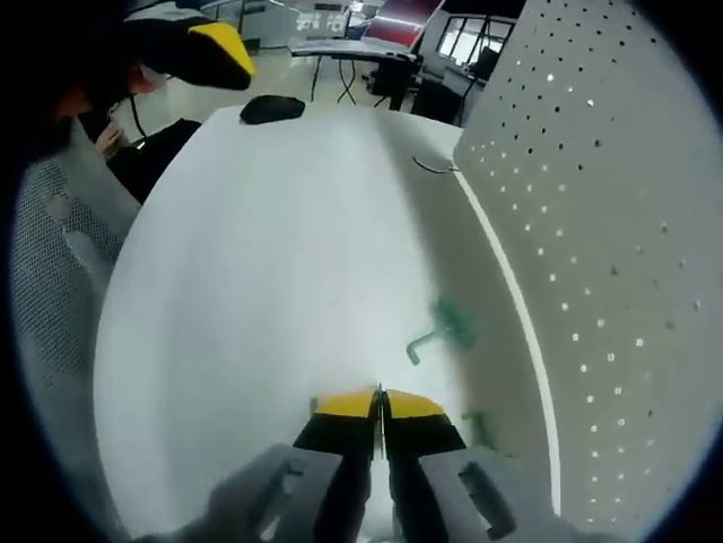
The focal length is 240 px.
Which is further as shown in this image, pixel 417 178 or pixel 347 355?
pixel 417 178

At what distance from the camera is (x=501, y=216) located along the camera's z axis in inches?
8.41

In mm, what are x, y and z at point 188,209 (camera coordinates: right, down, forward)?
(-175, -63, 166)

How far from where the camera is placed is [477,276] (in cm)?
20.0

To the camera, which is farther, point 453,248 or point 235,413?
point 453,248

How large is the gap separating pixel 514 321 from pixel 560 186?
4.87 inches

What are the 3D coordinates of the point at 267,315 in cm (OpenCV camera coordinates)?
(-6.9, 2.4, 14.1)

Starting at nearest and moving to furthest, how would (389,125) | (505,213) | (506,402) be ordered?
1. (506,402)
2. (505,213)
3. (389,125)

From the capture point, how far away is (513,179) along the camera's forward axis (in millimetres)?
189

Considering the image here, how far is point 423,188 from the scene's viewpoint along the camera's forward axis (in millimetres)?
250

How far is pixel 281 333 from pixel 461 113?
8.261ft

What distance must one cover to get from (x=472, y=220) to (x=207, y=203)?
0.272 metres

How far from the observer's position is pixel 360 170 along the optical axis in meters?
0.242

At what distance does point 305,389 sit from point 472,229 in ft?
0.700

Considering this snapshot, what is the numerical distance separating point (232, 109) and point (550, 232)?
1.616 ft

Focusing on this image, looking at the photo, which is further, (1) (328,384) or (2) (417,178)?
(2) (417,178)

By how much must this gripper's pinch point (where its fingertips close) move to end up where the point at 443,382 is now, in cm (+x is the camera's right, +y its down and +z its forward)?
(3.4, 1.5, 1.7)

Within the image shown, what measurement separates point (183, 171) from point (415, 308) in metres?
0.291

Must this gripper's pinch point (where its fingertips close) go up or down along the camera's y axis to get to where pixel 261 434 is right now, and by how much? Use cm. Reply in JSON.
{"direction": "down", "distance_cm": 3.4}

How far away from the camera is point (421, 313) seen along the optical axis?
168 mm

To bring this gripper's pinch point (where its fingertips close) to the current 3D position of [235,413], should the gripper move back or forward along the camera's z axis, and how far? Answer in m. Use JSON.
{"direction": "back", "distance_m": 0.024}

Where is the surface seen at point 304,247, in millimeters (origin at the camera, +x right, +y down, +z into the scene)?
(-53, -23, 174)

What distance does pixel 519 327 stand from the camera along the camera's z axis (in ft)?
0.595

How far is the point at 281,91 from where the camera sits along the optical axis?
7.569 feet

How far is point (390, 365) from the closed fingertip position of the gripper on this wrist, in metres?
0.016

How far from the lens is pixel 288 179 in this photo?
210 mm

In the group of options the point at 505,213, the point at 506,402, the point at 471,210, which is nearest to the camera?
the point at 506,402
